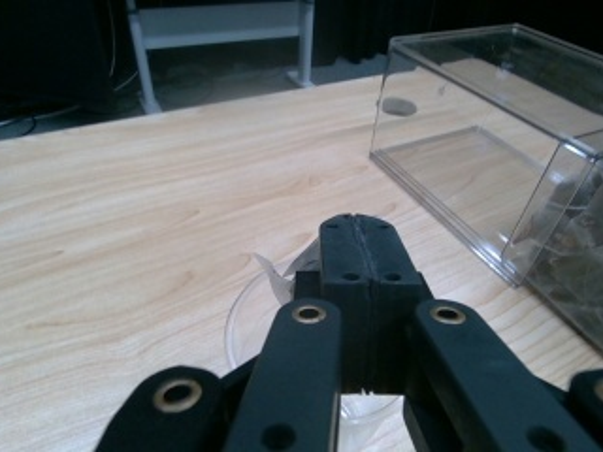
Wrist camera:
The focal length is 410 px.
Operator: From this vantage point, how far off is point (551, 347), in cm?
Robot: I'd say 24.8cm.
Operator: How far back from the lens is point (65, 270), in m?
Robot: The camera is 0.275m from point (65, 270).
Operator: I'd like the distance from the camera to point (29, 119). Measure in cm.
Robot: Point (29, 119) sits about 155.7cm away.
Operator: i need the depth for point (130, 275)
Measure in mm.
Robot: Its depth is about 275mm.
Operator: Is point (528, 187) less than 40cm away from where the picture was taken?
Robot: yes
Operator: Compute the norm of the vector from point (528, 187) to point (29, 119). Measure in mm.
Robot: Estimated: 1791mm.
